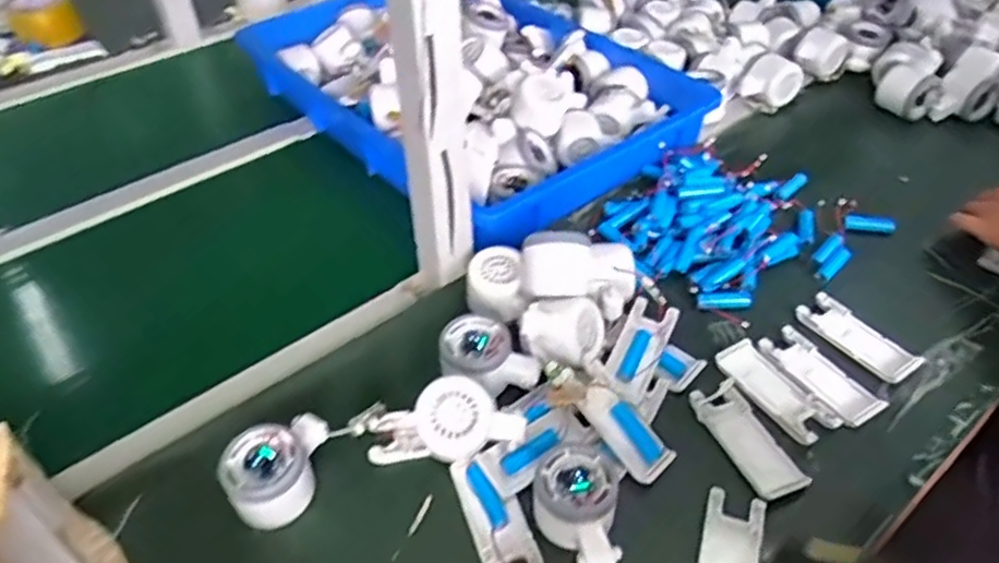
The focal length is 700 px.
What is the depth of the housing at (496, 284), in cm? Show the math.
Opposite edges: (503, 245), (503, 322)
Physical span ≈ 7.0 cm
Span in pixels = 322 − 245 = 77 px
Depth = focal length × physical span ÷ span in pixels = 700 × 7.0 ÷ 77 = 63.6 cm
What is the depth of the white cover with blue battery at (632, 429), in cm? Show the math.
Opposite edges: (586, 390), (662, 473)
Physical span ≈ 8.7 cm
Span in pixels = √((662 − 586)² + (473 − 390)²) = 113 px
Depth = focal length × physical span ÷ span in pixels = 700 × 8.7 ÷ 113 = 53.9 cm
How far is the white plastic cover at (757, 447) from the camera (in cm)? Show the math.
Opposite edges: (698, 390), (784, 497)
Physical span ≈ 10.7 cm
Span in pixels = √((784 − 698)² + (497 − 390)²) = 137 px
Depth = focal length × physical span ÷ span in pixels = 700 × 10.7 ÷ 137 = 54.7 cm
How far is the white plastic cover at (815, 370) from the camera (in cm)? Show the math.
Opposite edges: (763, 338), (868, 421)
Physical span ≈ 11.3 cm
Span in pixels = √((868 − 763)² + (421 − 338)²) = 134 px
Depth = focal length × physical span ÷ span in pixels = 700 × 11.3 ÷ 134 = 59.0 cm
